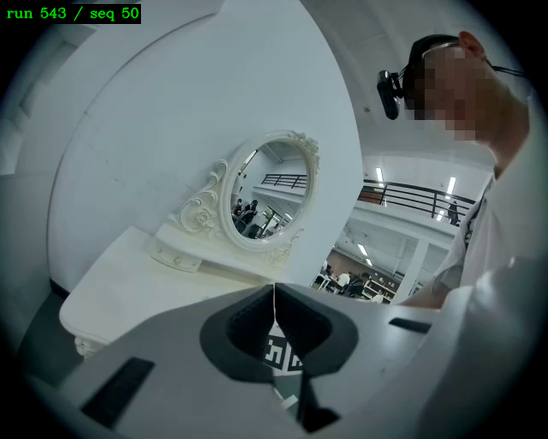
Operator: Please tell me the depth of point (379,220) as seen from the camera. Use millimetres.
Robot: 2405 mm
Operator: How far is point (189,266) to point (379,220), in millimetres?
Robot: 3332 mm
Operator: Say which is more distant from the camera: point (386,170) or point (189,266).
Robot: point (386,170)
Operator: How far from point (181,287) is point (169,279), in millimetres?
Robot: 46 mm
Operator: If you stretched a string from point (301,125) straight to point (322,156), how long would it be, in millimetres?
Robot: 244 mm
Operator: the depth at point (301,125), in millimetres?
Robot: 633 mm
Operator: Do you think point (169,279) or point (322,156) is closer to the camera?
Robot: point (169,279)
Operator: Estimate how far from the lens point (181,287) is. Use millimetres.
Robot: 316 mm
